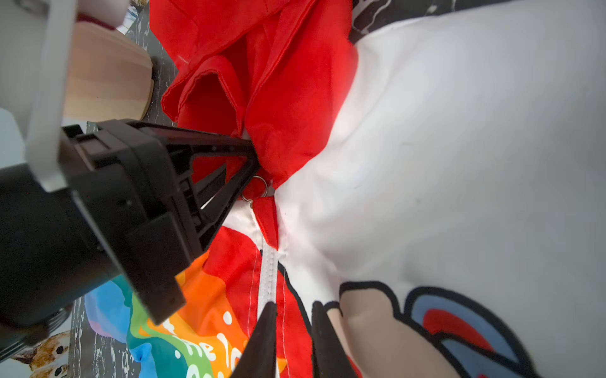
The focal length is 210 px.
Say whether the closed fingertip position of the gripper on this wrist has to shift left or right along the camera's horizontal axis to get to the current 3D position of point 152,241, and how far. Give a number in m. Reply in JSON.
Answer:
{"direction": "left", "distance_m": 0.055}

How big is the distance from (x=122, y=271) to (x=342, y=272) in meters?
0.101

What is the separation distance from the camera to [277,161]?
0.427 feet

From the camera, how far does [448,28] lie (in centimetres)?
9.0

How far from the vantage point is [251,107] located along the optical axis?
0.132 metres

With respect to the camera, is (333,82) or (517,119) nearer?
(517,119)

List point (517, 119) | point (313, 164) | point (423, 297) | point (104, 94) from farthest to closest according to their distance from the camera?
point (104, 94) > point (313, 164) > point (423, 297) > point (517, 119)

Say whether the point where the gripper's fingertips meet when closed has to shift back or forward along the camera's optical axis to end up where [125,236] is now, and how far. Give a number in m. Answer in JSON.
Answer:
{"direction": "back", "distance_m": 0.021}

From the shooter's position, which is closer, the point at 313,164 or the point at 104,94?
the point at 313,164

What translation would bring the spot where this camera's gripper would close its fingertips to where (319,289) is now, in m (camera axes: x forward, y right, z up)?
(0.028, 0.014, -0.002)

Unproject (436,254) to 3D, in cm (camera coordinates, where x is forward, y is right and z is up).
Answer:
(9.5, 6.4, -2.6)

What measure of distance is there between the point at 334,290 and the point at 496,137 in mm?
98

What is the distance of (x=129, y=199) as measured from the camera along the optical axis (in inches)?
2.88

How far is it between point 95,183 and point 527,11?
0.159 metres

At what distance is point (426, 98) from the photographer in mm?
92

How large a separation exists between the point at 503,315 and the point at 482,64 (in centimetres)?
9.2

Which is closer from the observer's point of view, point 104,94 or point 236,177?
point 236,177

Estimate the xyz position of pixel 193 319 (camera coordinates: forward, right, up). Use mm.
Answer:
(168, -80, -95)

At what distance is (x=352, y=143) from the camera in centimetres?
10.9

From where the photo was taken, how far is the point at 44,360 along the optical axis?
1.703 feet

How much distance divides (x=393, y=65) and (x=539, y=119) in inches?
2.25

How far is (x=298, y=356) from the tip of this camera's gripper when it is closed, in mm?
51

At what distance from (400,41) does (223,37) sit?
4.52 inches

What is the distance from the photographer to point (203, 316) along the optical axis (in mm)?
165

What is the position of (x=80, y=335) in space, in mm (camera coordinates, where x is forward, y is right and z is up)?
(458, -462, -293)

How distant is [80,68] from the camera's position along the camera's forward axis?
0.234 m

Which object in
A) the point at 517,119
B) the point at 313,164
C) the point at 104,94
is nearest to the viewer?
the point at 517,119
